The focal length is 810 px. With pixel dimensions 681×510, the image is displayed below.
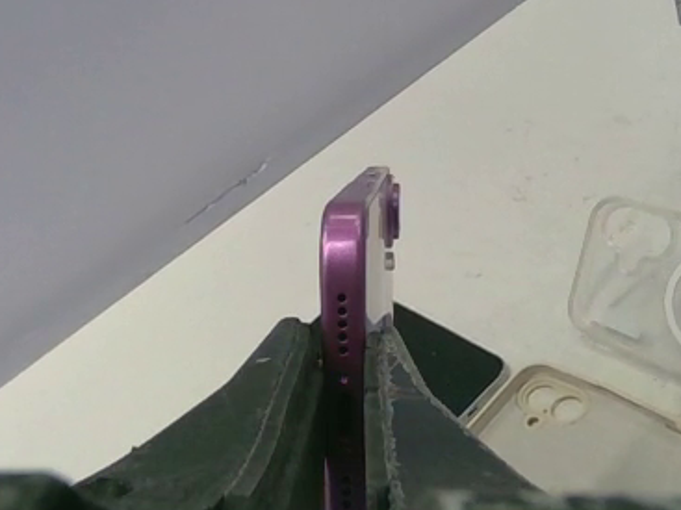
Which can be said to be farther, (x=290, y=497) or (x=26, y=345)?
(x=26, y=345)

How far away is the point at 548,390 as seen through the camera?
42.1 centimetres

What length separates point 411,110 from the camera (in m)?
0.737

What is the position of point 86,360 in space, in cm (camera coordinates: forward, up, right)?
(63.7, -8.3, -19.9)

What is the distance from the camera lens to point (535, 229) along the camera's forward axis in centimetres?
53.4

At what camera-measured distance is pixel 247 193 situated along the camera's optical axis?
75.4 centimetres

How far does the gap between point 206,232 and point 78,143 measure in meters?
0.140

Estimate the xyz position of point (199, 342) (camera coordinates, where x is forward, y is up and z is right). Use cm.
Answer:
(59.1, -6.4, -10.2)

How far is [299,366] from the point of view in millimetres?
117

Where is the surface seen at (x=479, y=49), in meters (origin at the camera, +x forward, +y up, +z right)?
(0.780, 0.202, 0.137)

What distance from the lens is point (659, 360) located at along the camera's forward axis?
0.409m

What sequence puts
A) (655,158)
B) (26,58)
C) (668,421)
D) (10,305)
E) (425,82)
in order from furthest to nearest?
(425,82) → (10,305) → (26,58) → (655,158) → (668,421)

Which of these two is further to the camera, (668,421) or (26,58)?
(26,58)

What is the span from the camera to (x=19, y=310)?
27.04 inches

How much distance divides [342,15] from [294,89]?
8.4cm

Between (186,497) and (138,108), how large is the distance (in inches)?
25.43

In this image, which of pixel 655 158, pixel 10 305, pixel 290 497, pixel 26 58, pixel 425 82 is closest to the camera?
pixel 290 497

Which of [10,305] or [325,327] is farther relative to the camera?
[10,305]

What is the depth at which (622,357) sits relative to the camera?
420 mm

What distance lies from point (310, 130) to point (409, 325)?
33.3cm

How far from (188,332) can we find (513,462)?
0.296 meters

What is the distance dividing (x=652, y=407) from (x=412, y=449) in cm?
33.4

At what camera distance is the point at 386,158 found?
27.19 inches
